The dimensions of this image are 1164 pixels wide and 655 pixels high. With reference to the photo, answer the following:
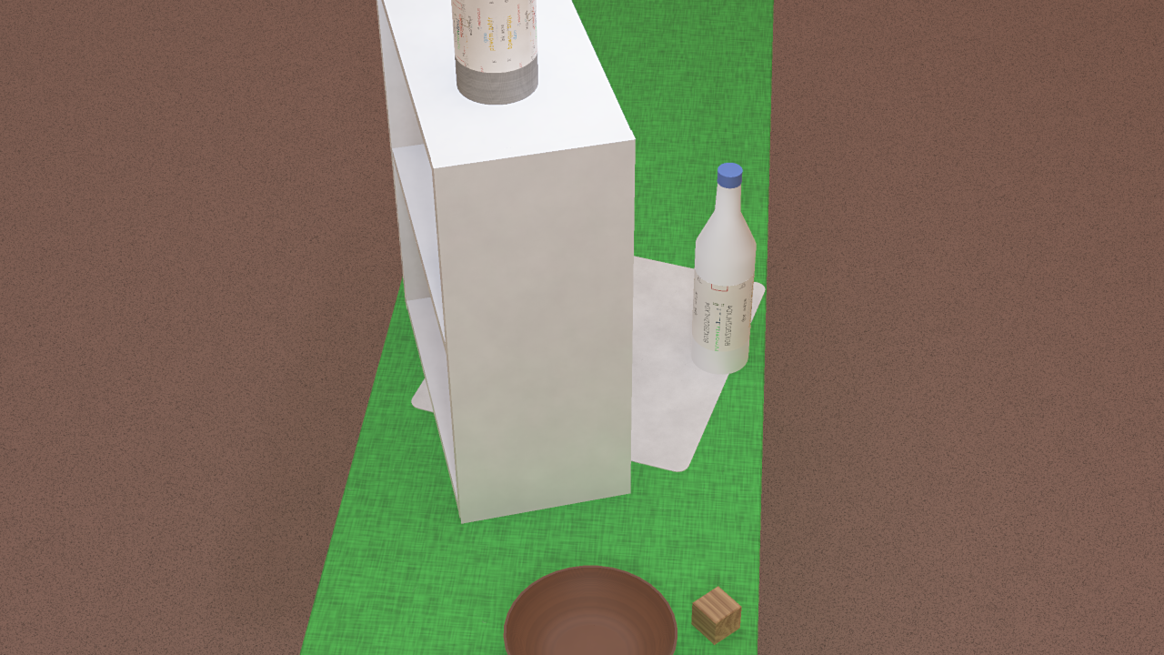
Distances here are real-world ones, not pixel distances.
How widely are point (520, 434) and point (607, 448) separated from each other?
0.371 feet

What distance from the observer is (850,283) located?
3.530 m

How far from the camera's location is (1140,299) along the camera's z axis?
11.429 feet

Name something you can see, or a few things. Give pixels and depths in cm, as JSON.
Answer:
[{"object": "bottle", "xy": [723, 281], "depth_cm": 220.2}]

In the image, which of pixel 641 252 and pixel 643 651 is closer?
pixel 643 651

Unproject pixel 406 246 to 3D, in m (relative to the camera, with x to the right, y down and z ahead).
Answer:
(-0.232, -0.108, 2.337)

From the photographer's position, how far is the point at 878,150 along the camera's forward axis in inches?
152.63

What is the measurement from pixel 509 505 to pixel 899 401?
4.414ft

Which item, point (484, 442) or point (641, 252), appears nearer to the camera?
point (484, 442)

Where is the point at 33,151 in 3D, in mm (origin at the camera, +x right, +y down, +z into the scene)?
(-1216, -390, 3902)

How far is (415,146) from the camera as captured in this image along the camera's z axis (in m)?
2.235

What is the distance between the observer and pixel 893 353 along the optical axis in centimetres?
336.9

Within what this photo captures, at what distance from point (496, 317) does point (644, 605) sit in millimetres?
369

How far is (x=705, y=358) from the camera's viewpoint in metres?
2.295

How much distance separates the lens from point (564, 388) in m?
2.005

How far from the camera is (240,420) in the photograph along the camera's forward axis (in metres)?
3.244

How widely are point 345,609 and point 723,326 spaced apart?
23.81 inches

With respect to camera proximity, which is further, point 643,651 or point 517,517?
point 517,517
